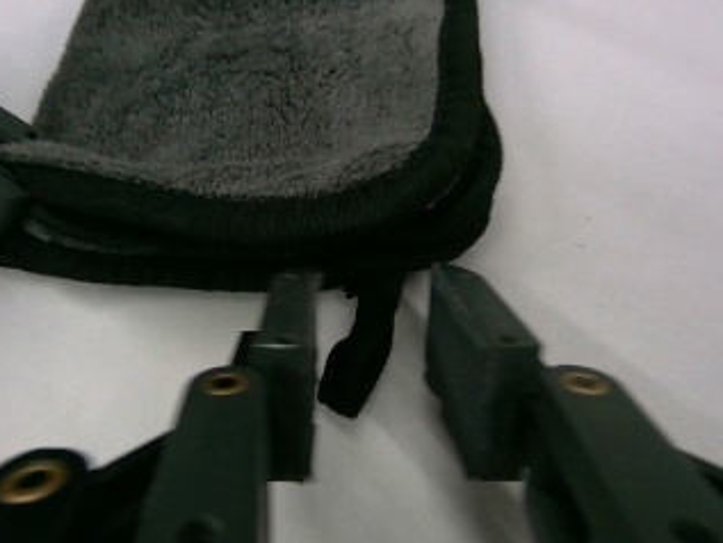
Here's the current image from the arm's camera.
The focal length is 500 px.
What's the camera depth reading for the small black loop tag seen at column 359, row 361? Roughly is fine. ~10 centimetres.
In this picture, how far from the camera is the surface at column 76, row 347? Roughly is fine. ~13 centimetres.
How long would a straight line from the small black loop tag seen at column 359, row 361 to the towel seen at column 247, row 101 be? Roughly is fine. ~8 centimetres.
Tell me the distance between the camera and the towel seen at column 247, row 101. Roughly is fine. ~14 centimetres.
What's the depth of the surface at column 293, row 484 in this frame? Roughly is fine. ~11 centimetres.
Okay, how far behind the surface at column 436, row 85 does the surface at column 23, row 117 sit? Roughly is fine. ~7 centimetres.
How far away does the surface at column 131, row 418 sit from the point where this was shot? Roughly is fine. ~12 centimetres.
